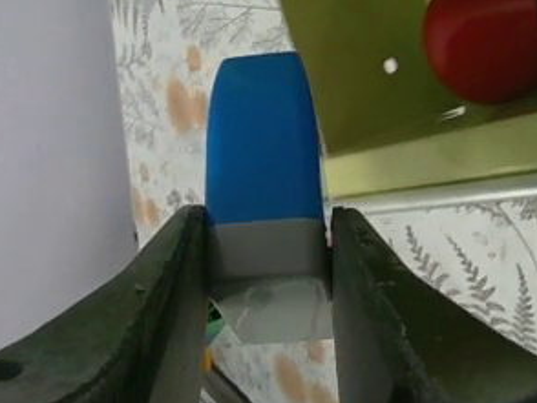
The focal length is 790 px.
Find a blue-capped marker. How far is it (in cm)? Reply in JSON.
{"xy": [269, 259], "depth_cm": 13.3}
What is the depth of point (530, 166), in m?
0.156
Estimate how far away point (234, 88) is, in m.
0.153
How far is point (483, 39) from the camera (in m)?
0.190
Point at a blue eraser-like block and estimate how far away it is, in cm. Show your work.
Location: (263, 137)
Opposite edges: (207, 141), (316, 134)
Apparent size = √((316 - 207)² + (141 - 134)²) = 109 px
Physical size ≈ 2.0 cm
Distance from the camera = focal length · physical size / apparent size = 790 · 2.0 / 109 = 14.5 cm
